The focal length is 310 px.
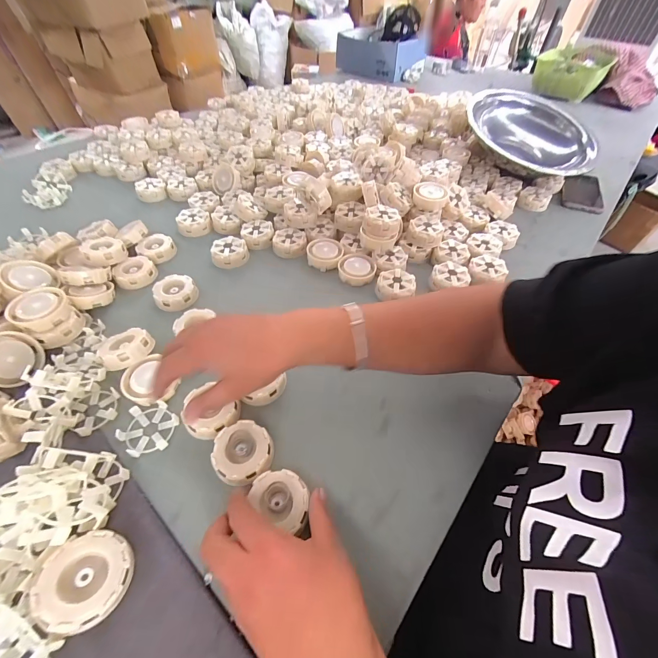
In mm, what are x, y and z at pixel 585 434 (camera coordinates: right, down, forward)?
(197, 81, 237)

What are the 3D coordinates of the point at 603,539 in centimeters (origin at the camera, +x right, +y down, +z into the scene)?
(17.2, 13.2, 19.4)

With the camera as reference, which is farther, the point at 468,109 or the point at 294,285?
the point at 468,109

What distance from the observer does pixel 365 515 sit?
0.31 m

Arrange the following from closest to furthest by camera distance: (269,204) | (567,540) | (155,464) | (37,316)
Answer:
1. (567,540)
2. (155,464)
3. (37,316)
4. (269,204)

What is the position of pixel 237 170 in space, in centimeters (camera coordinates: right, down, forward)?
(-19.0, -32.8, 64.0)

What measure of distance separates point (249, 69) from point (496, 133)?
7.370 ft

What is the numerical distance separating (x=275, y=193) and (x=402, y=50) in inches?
30.55

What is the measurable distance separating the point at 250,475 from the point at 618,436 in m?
0.31

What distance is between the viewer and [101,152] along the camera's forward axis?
0.70 m

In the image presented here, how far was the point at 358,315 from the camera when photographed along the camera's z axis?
0.979 ft

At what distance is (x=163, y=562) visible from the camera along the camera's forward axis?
27.4 centimetres

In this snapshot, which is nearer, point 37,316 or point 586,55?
point 37,316

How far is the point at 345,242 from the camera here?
54.1 centimetres

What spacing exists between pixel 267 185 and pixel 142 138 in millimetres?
326

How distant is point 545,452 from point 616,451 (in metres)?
0.05

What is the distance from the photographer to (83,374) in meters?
0.37

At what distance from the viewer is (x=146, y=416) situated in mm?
361

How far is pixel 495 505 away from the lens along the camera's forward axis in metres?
0.31

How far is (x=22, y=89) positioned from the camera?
1.62 m

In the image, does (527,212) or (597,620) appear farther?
(527,212)

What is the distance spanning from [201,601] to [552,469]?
0.31 m

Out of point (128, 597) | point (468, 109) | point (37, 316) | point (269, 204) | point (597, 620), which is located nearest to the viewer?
point (597, 620)
